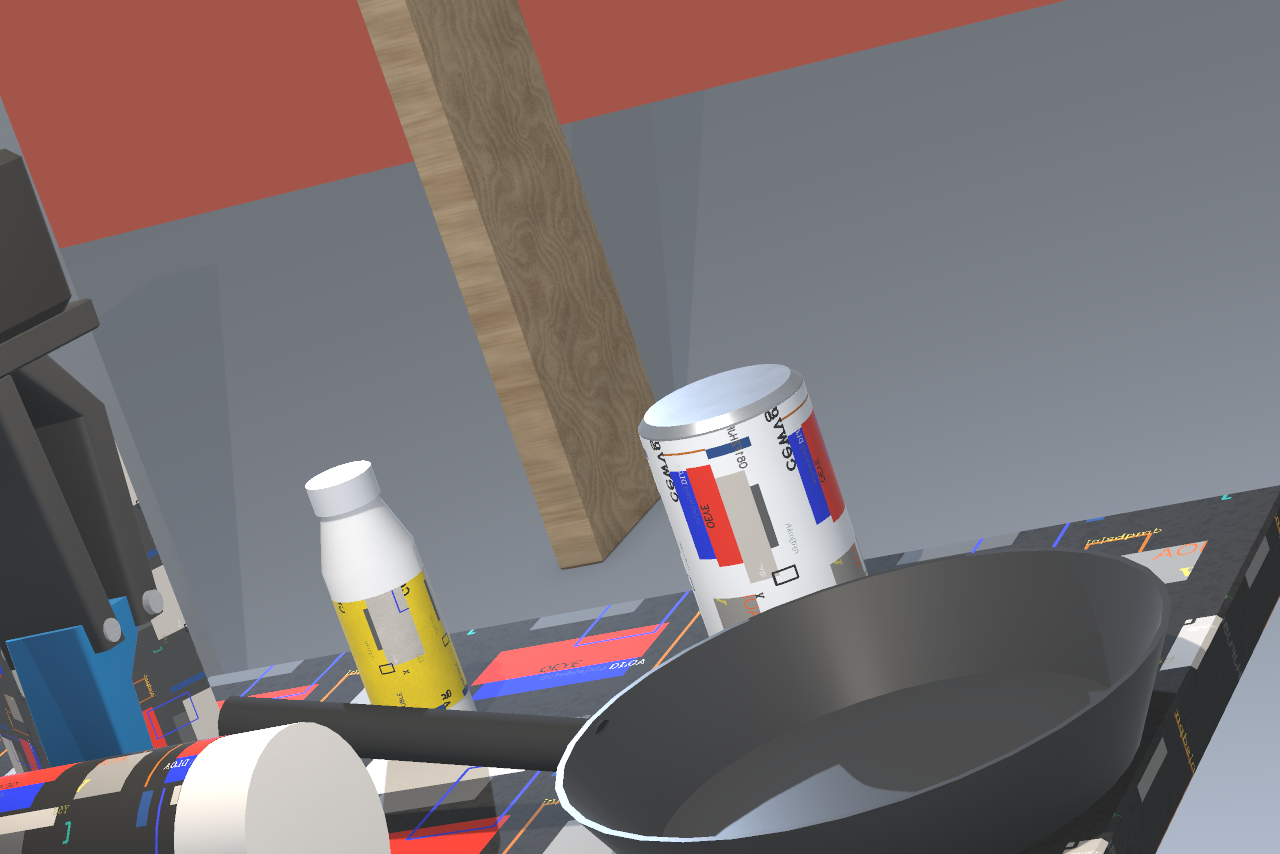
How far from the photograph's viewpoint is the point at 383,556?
1550 millimetres

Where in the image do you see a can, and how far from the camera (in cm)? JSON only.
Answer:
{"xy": [749, 492], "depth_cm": 151.4}

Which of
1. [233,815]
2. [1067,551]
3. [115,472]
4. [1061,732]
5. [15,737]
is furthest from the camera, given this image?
[15,737]

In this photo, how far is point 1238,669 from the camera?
1.428 m

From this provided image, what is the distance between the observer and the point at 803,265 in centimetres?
485.7

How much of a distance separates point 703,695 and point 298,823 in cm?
82.4

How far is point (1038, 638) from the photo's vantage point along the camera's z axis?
4.654 ft

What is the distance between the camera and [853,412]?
13.566ft

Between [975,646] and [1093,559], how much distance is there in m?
0.068

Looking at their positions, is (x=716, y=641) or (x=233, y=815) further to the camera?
(x=716, y=641)

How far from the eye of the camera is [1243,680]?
3030 millimetres

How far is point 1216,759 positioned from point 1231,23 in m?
2.677

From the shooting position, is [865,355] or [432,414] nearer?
[865,355]

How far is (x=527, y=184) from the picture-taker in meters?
3.907

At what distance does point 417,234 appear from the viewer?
19.314 ft

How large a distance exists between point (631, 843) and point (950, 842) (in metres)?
0.115

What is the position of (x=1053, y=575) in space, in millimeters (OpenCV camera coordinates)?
(162, 58, 1416)

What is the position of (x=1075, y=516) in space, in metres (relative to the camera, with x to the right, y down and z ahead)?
(0.429, 0.088, 3.553)
